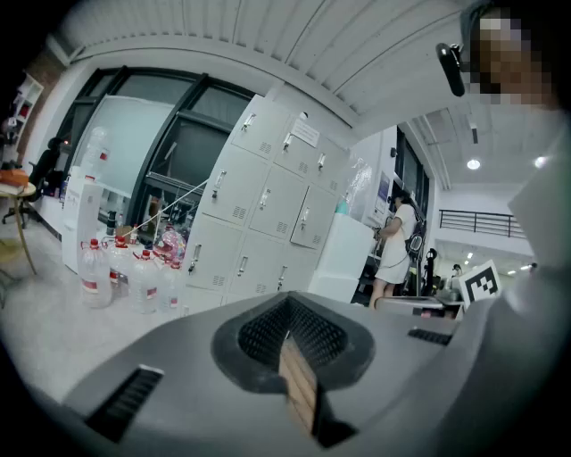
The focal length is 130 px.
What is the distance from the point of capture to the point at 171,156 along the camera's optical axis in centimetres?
119.0

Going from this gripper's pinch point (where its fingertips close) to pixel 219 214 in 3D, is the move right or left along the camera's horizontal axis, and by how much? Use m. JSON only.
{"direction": "left", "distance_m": 0.400}

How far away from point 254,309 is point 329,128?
205.2 cm

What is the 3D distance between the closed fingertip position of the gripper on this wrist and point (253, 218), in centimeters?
74.8

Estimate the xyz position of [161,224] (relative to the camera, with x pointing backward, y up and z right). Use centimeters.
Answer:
(-121.2, 4.7, -143.4)

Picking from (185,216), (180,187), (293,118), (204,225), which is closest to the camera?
(204,225)

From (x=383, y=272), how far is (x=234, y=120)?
2.429m

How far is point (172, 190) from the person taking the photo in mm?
1143

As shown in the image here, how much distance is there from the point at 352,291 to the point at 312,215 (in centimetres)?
85.2

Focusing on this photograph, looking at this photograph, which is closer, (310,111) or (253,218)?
(253,218)

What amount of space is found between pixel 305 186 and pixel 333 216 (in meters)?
0.339

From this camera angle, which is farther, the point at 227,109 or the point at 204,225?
the point at 227,109

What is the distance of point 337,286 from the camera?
1.056m

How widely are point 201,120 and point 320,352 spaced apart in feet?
6.553

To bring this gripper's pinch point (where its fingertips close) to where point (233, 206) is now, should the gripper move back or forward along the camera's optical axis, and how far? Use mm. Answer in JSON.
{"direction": "forward", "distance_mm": 653}

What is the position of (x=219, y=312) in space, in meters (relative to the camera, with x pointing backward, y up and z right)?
(-0.070, -0.052, -0.041)

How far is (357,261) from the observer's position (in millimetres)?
1148

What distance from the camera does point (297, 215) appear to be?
3.042 ft

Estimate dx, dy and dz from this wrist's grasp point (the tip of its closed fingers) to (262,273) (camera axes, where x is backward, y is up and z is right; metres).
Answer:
(-0.768, -0.252, -0.167)

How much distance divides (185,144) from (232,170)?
3.902ft

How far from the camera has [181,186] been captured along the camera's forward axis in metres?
1.181

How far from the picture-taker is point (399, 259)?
3.789 ft

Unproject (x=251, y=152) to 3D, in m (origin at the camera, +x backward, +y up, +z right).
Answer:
(-0.760, 0.478, -0.219)

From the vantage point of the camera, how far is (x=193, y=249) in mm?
691

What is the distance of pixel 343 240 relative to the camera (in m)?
1.047

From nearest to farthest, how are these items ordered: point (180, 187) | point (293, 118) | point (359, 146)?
point (293, 118)
point (180, 187)
point (359, 146)

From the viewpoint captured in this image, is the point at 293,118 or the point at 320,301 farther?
the point at 293,118
